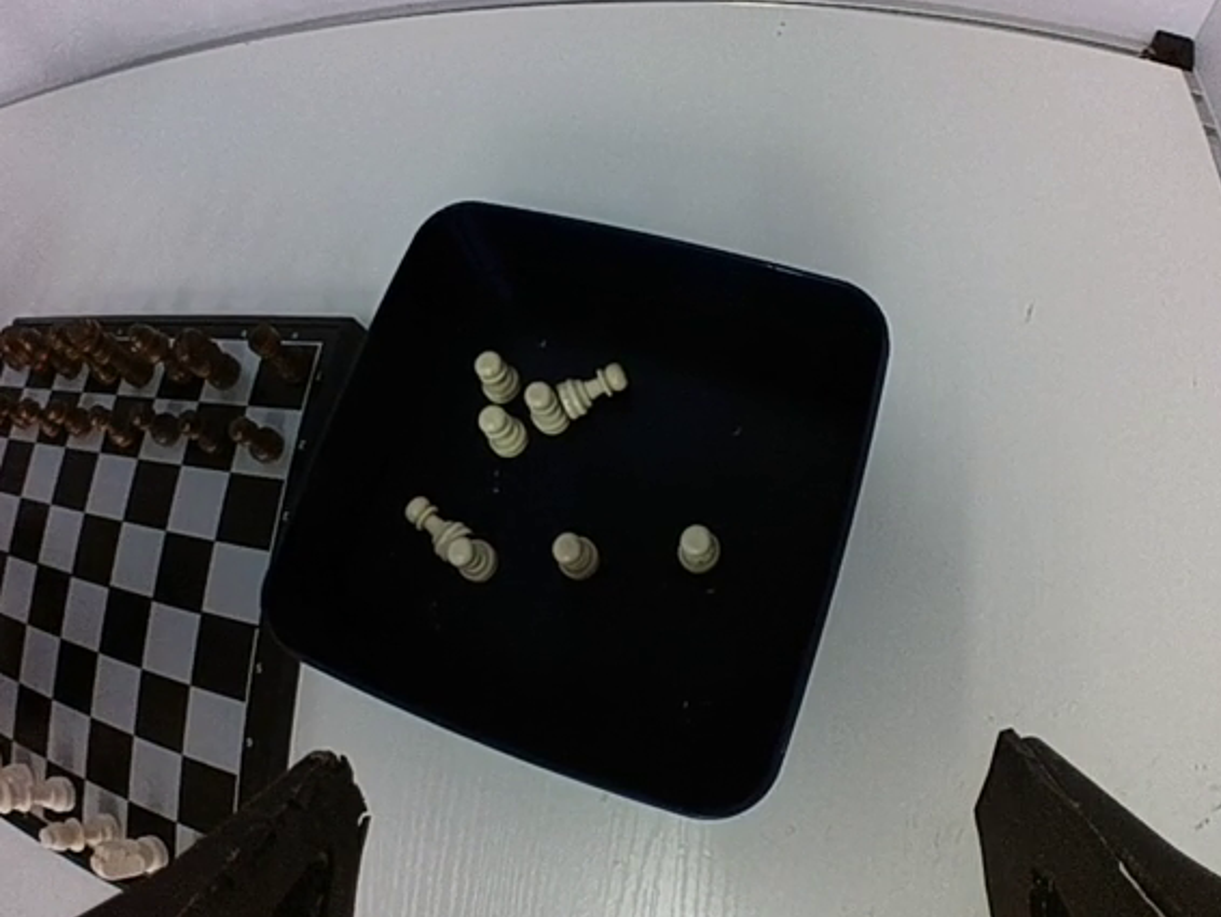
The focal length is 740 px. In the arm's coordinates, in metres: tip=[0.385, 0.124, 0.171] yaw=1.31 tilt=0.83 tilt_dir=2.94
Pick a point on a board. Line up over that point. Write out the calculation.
Board: pixel (145, 687)
Going straight down, the gripper lands at: (708, 737)
Error right in the picture ~ -0.247 m
Error up in the picture ~ 0.004 m
Picture right, in the arm's axes = (cos(yaw), sin(yaw)) = (cos(1.31), sin(1.31)) = (0.258, 0.966)
Picture up, in the arm's axes = (-sin(yaw), cos(yaw)) = (-0.966, 0.258)
Move = error right * picture right + error up * picture up = -0.247 * (0.258, 0.966) + 0.004 * (-0.966, 0.258) = (-0.068, -0.238) m
Goal = tip + move = (0.385, 0.124) + (-0.068, -0.238) = (0.317, -0.114) m
Length of the move = sqrt((-0.068)**2 + (-0.238)**2) = 0.248 m
Lined up before moving (within 0.02 m)? 0.248 >= 0.02, so no
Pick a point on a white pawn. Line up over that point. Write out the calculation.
White pawn: pixel (505, 434)
Going straight down, the gripper lands at: (708, 737)
Error right in the picture ~ -0.074 m
Error up in the picture ~ 0.115 m
Picture right, in the arm's axes = (cos(yaw), sin(yaw)) = (cos(1.31), sin(1.31)) = (0.258, 0.966)
Picture up, in the arm's axes = (-sin(yaw), cos(yaw)) = (-0.966, 0.258)
Move = error right * picture right + error up * picture up = -0.074 * (0.258, 0.966) + 0.115 * (-0.966, 0.258) = (-0.130, -0.042) m
Goal = tip + move = (0.385, 0.124) + (-0.130, -0.042) = (0.255, 0.082) m
Length of the move = sqrt((-0.130)**2 + (-0.042)**2) = 0.137 m
Lined up before moving (within 0.02 m)? 0.137 >= 0.02, so no
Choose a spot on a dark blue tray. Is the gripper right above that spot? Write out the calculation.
Dark blue tray: pixel (650, 680)
Going straight down, the gripper lands at: (708, 737)
Error right in the picture ~ -0.021 m
Error up in the picture ~ 0.022 m
Picture right, in the arm's axes = (cos(yaw), sin(yaw)) = (cos(1.31), sin(1.31)) = (0.258, 0.966)
Picture up, in the arm's axes = (-sin(yaw), cos(yaw)) = (-0.966, 0.258)
Move = error right * picture right + error up * picture up = -0.021 * (0.258, 0.966) + 0.022 * (-0.966, 0.258) = (-0.027, -0.015) m
Goal = tip + move = (0.385, 0.124) + (-0.027, -0.015) = (0.358, 0.109) m
Length of the move = sqrt((-0.027)**2 + (-0.015)**2) = 0.031 m
Lined up (within 0.02 m)? 0.031 >= 0.02, so no
